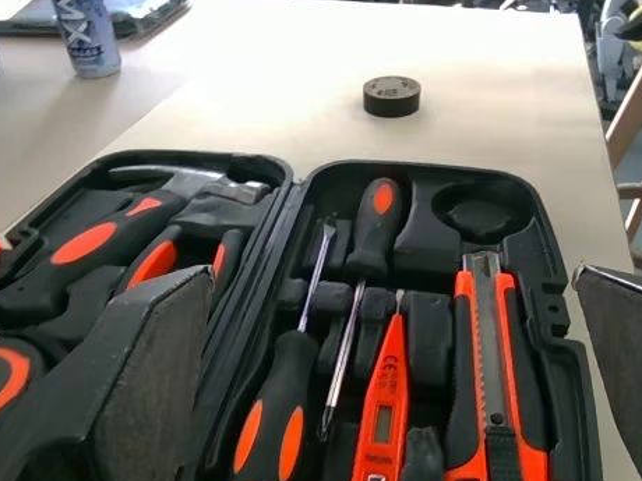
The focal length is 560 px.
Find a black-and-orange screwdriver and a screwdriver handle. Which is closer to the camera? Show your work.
Black-and-orange screwdriver: at (270, 446), depth ≈ 19.8 cm
Screwdriver handle: at (377, 219), depth ≈ 30.6 cm
Compare the depths: 19.8 < 30.6
Answer: black-and-orange screwdriver
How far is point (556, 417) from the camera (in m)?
0.208
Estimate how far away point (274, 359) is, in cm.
23.9
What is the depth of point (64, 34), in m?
0.542
